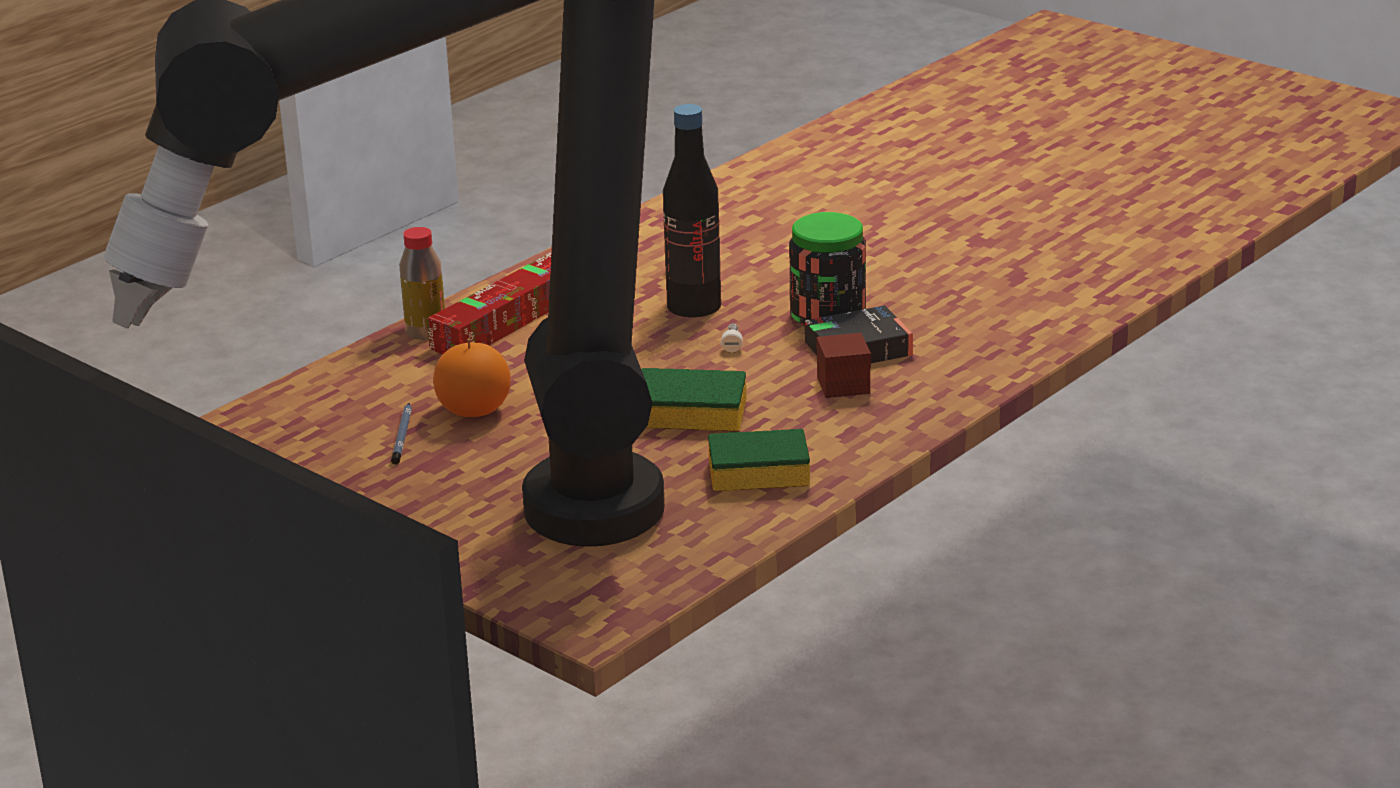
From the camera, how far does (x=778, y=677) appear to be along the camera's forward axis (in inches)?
143.51

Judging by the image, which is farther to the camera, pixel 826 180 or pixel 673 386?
pixel 826 180

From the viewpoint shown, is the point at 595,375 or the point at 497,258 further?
the point at 497,258

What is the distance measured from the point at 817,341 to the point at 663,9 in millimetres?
3604

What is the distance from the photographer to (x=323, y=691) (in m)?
2.14

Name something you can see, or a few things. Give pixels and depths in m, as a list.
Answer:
- pen [401,434]: 2.519 m
- box [494,309]: 2.692 m

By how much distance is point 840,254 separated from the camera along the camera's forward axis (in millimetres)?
2668

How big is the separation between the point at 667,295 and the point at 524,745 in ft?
3.24

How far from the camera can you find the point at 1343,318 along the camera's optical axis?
15.063 feet

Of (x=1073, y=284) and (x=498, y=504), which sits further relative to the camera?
(x=1073, y=284)

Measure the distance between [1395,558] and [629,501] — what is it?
1917 millimetres

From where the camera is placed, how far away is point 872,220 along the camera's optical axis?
2957 mm

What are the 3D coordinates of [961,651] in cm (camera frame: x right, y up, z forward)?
(38.3, -37.7, 369.0)

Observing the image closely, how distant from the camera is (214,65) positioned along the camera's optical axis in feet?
6.93

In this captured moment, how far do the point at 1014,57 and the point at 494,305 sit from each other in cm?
102.1

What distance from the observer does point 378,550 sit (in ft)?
6.57

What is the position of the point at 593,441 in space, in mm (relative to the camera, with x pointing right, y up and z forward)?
(-97, -43, 2295)

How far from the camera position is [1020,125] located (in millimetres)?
3197
